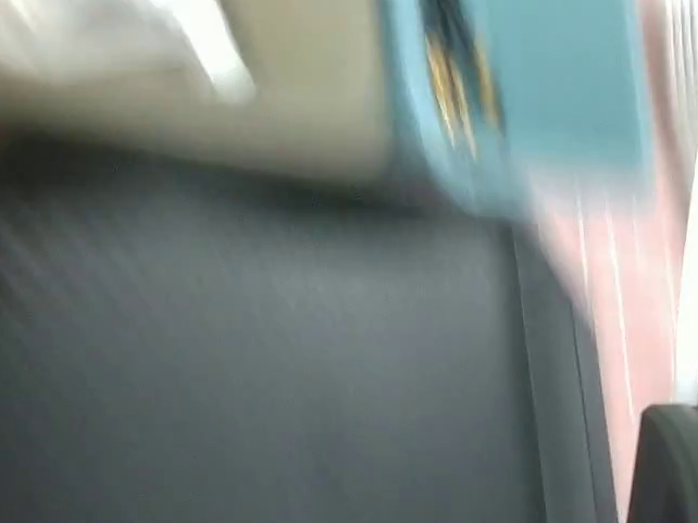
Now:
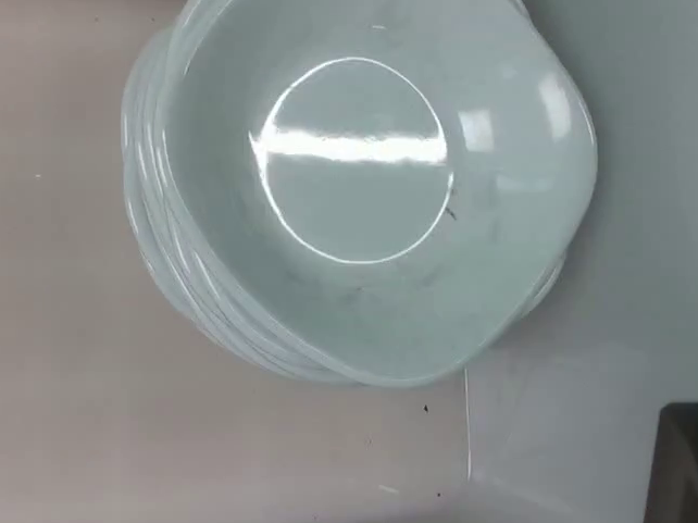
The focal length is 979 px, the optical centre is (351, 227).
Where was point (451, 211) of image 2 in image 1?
out of view
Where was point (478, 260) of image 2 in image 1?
out of view
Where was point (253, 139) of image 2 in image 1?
out of view
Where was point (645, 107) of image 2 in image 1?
out of view
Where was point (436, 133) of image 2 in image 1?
out of view
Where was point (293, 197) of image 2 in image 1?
out of view
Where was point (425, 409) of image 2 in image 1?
out of view
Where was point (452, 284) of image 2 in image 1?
out of view
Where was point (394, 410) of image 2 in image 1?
out of view
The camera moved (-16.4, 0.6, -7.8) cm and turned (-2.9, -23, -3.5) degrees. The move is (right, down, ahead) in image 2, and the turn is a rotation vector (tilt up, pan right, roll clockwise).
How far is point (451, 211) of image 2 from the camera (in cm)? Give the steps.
Same point in image 1: out of view, so can't triangulate
Depth by eye ~ 31.8 cm
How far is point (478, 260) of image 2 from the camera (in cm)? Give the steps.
Same point in image 1: out of view, so can't triangulate
Depth by eye ~ 30.7 cm
